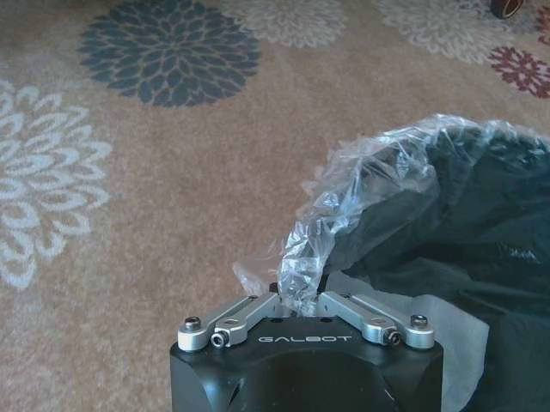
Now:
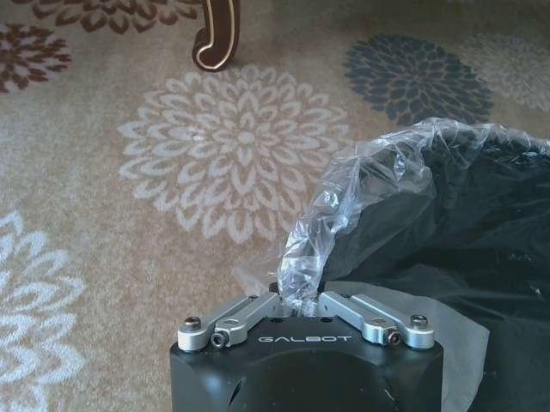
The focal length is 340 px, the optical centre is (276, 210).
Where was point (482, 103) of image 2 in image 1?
[249, 55]
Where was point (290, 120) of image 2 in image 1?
[9, 140]
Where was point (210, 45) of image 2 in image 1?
out of view
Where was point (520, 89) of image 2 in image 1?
[287, 30]
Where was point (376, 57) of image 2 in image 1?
[122, 32]
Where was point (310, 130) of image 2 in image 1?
[39, 145]
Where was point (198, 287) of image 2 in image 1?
out of view
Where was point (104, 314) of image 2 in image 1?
out of view
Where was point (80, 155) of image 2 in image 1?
out of view
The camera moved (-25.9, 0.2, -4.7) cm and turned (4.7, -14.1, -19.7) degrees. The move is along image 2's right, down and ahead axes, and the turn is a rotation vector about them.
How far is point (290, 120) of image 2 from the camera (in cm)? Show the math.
In image 1: (9, 140)
Lens distortion: small
Corrected for the turn = (9, 140) rotated by (-4.7, 14.1, 19.7) degrees = (154, 116)
Parallax in x = 154 - 290 = -136 px
Pixels from centre = 154 - 276 = -122 px
Depth = (focal length × move right - pixels from centre × move ahead) / parallax = (340 × (-25.9) - (-122) × (-4.7)) / (-136) = (-8806 - 573.4) / (-136) = -9379.4 / (-136) = 69.0 cm
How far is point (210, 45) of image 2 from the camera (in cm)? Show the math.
In image 1: out of view, so can't triangulate
Depth by eye ≈ 68.2 cm
